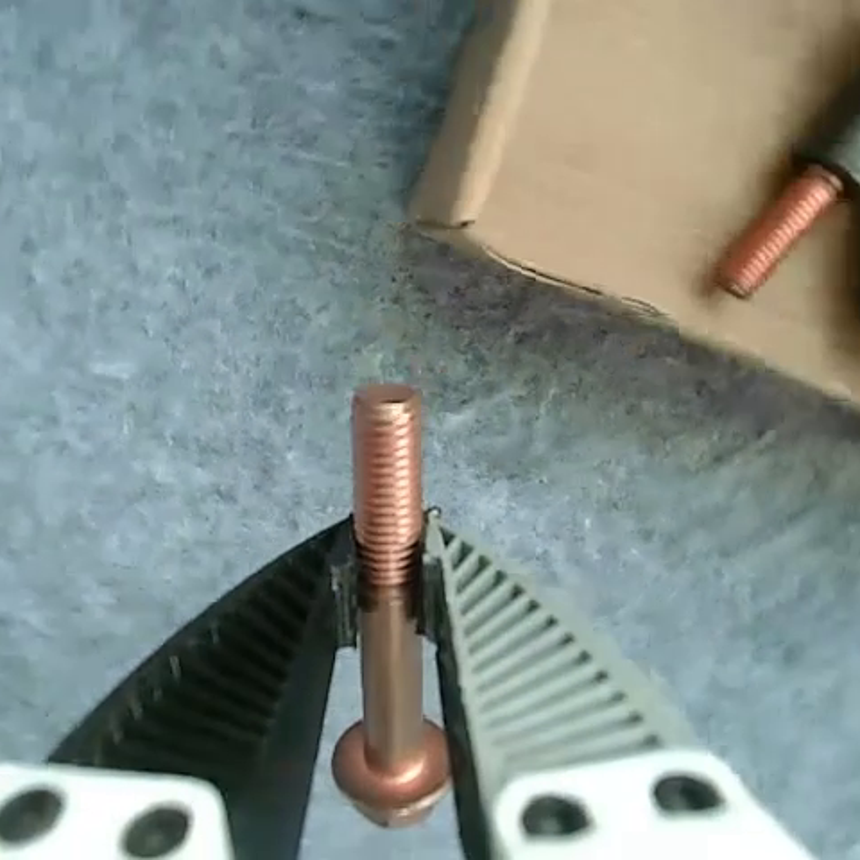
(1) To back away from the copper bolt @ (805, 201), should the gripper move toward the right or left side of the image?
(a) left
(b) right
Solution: (a) left
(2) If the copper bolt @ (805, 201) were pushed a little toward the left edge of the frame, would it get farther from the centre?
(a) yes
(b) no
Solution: (b) no
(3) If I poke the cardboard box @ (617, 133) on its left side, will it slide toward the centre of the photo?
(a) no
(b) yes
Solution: (a) no
